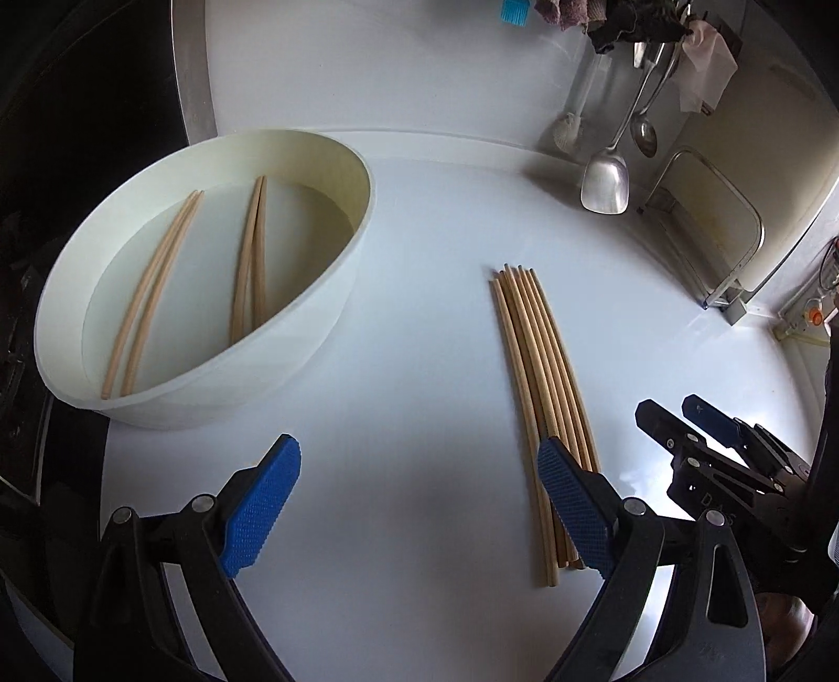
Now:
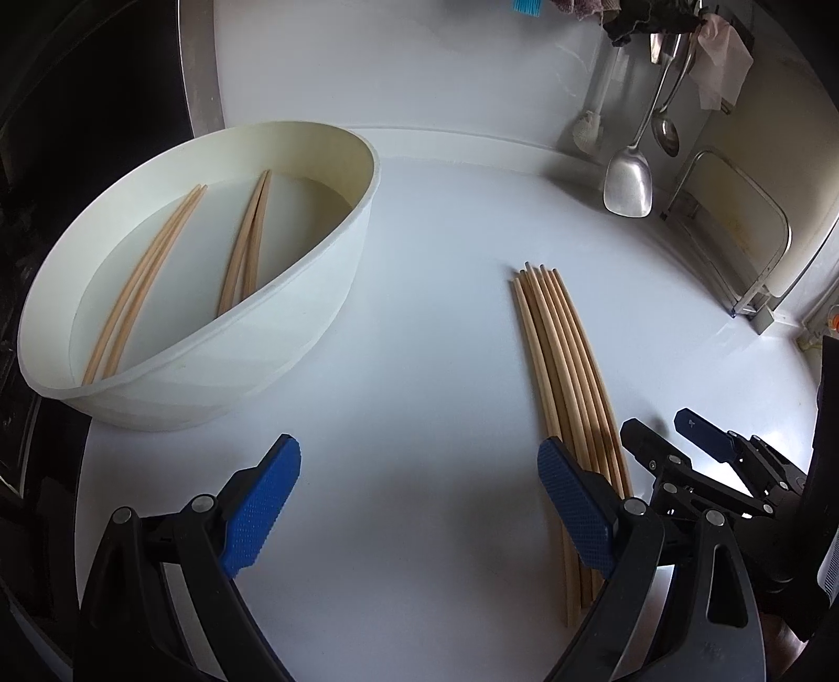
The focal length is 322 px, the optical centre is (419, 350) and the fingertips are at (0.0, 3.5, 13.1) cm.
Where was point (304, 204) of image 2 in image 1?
[302, 212]
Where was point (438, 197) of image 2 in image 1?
[425, 200]
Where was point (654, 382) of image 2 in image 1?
[628, 370]
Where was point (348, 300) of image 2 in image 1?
[348, 304]
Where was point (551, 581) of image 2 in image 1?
[533, 550]
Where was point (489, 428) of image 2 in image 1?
[474, 421]
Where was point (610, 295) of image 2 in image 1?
[583, 292]
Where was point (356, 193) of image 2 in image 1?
[353, 205]
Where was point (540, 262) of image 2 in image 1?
[518, 263]
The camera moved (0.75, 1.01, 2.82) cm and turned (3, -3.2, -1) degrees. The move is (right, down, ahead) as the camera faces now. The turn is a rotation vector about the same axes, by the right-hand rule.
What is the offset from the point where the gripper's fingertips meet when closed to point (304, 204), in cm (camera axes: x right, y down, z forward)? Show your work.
Match in image 1: (302, 212)
Lens distortion: large, but it has little effect on this depth
With the camera's turn undone = (302, 212) rotated by (-3, 3.2, 1) degrees = (326, 232)
Parallax in y = 232 − 204 = 28 px
Pixels from centre = 232 − 350 = -118 px
Depth = (focal length × move down − pixels from centre × move ahead) / parallax = (322 × 1.01 − (-118) × 2.82) / 28 = (325.22 − (-332.76)) / 28 = 657.98 / 28 = 23.5 cm
Right of the camera ≈ -9.5 cm
Down from the camera ≈ -12.1 cm
Offset = (right, down, depth) − fingertips = (-9.5, -12.1, 23.5) − (0.0, 3.5, 13.1) = (-9.5, -15.6, 10.4) cm
Would closing now pinch that exact spot? no
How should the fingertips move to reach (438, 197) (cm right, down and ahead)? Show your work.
Match in image 1: (425, 200)
Lens distortion: small
With the camera's turn undone = (425, 200) rotated by (-3, 3.2, 1) degrees = (445, 220)
Parallax in y = 220 − 197 = 23 px
Pixels from centre = 220 − 350 = -130 px
Depth = (focal length × move down − pixels from centre × move ahead) / parallax = (322 × 1.01 − (-130) × 2.82) / 23 = (325.22 − (-366.6)) / 23 = 691.82 / 23 = 30.1 cm
Right of the camera ≈ 2.0 cm
Down from the camera ≈ -15.6 cm
Offset = (right, down, depth) − fingertips = (2.0, -15.6, 30.1) − (0.0, 3.5, 13.1) = (2.0, -19.1, 17.0) cm
Would closing now pinch that exact spot? no
